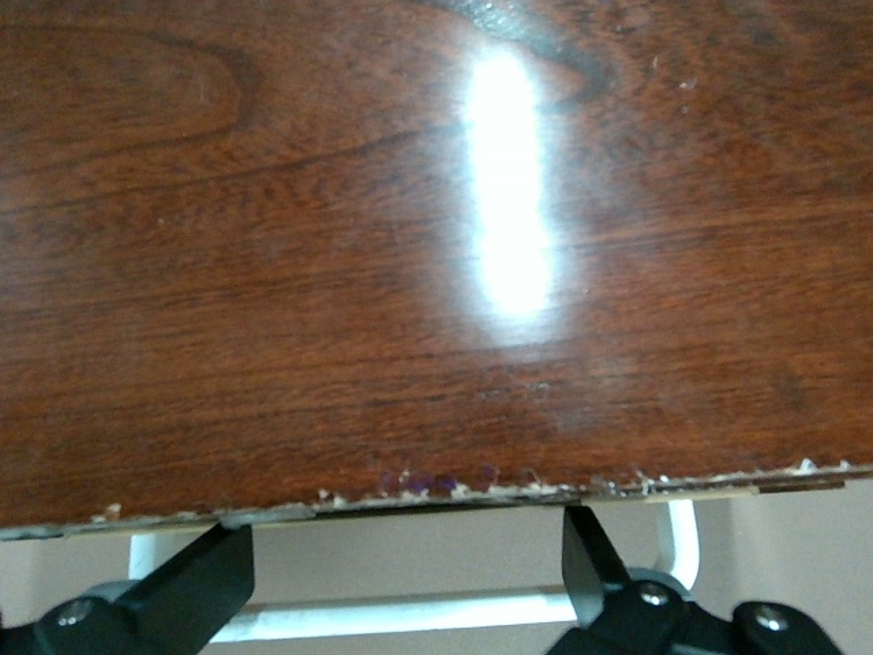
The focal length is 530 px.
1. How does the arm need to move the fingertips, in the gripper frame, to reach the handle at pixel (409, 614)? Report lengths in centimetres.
right: 0.2 cm, down: 1.7 cm, back: 1.5 cm
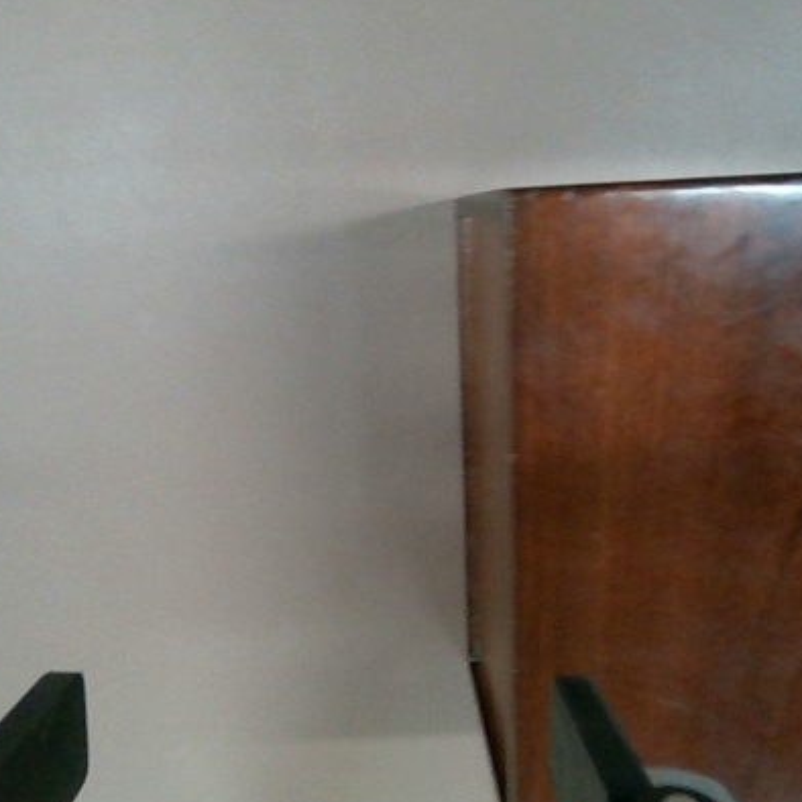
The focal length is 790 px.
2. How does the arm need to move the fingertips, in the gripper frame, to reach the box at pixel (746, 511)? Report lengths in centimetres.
right: 18.0 cm, up: 0.4 cm, forward: 18.8 cm
